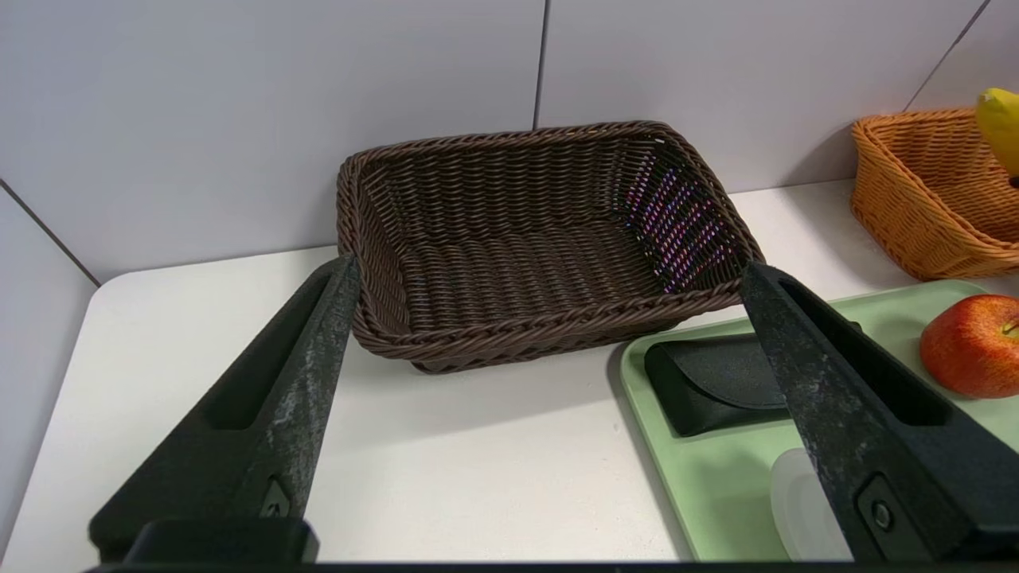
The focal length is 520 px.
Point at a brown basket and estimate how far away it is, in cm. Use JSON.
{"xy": [543, 241], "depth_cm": 49.4}
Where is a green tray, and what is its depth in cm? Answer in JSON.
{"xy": [712, 464], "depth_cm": 37.4}
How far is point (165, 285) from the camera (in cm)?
45.9
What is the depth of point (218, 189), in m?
0.419
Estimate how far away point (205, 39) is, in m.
0.332
